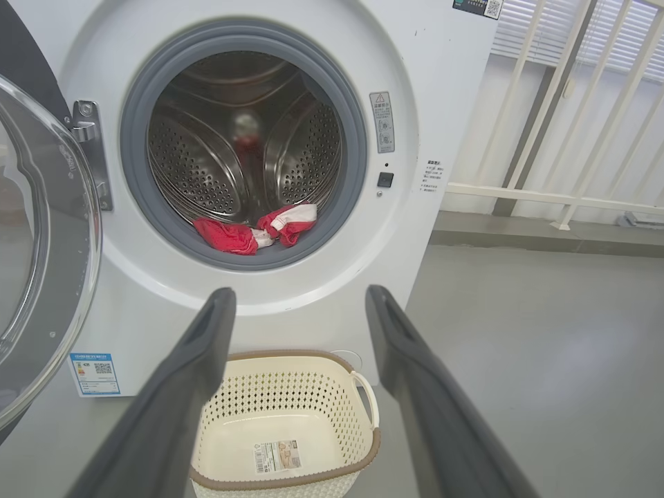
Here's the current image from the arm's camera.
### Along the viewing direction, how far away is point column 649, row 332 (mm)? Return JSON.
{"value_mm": 1115}

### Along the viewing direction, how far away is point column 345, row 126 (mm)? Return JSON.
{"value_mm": 457}

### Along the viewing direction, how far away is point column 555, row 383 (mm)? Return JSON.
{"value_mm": 860}

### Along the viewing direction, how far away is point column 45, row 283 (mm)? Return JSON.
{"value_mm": 306}

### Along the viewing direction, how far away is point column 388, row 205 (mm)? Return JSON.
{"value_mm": 534}

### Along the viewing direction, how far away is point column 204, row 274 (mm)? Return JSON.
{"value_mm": 523}

